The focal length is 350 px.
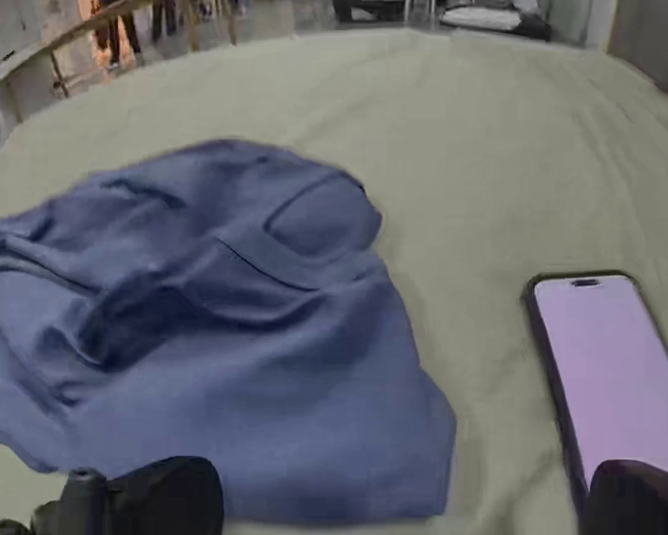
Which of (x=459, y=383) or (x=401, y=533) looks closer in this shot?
(x=401, y=533)

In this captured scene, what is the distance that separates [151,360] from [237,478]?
9.0cm

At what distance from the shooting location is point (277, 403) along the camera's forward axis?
0.528 ft

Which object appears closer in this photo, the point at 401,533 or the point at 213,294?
the point at 401,533

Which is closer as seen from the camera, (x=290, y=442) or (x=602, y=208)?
(x=290, y=442)

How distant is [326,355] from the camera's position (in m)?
0.170

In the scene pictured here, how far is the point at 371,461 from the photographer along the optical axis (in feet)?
0.437

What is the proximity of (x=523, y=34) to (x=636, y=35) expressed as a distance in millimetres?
1522

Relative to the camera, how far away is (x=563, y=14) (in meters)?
2.248

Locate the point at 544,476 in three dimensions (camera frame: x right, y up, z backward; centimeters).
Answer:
(8.8, -9.1, -11.5)

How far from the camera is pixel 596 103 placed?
14.20 inches

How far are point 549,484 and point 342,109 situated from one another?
1.282ft

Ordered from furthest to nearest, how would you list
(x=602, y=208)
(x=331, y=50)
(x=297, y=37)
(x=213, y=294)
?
(x=297, y=37)
(x=331, y=50)
(x=602, y=208)
(x=213, y=294)

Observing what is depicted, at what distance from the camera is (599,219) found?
213 mm

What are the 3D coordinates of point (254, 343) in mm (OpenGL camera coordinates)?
(-43, -39, -183)

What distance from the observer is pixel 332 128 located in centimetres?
34.5

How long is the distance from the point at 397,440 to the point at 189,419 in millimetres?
103

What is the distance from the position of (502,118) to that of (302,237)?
27.2 centimetres

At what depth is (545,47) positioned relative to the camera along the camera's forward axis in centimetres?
60.3

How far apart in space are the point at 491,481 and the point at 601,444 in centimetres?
5.5

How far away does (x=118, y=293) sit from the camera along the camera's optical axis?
0.189m

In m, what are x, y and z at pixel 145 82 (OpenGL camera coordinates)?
(-0.471, 0.443, -0.716)

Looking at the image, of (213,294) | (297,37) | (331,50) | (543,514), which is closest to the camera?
(543,514)
